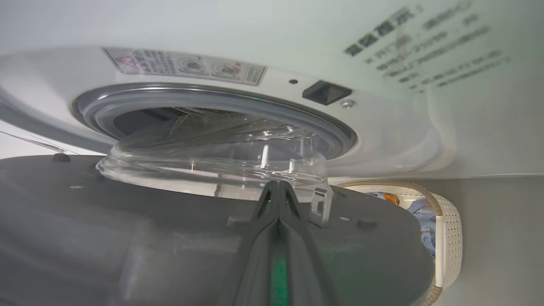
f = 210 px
**What depth does the camera see the surface at [432, 214] at?
[A] 41.7 centimetres
[B] 60.4 centimetres**
[A] 41.7 centimetres

**Roughly how far is the surface at [445, 210] from the surface at [403, 200] in the actual scene?
[A] 9.6 centimetres
[B] 6.2 centimetres
[C] 15.0 centimetres**
[C] 15.0 centimetres

**Let me know the depth of the surface at [445, 210].
[A] 50.4 centimetres
[B] 34.5 centimetres
[C] 23.6 centimetres**
[B] 34.5 centimetres

**Find the depth of the surface at [488, 212].
[A] 68.8 centimetres
[B] 37.8 centimetres**
[B] 37.8 centimetres

**Find the real distance, not the image one, between the surface at [503, 184] and the surface at [432, 214].
[A] 19.1 centimetres
[B] 13.1 centimetres
[C] 9.0 centimetres**
[B] 13.1 centimetres

**Need to know the nearer one: the surface at [403, 200] or the surface at [455, 256].
[A] the surface at [403, 200]
[B] the surface at [455, 256]**
[B] the surface at [455, 256]

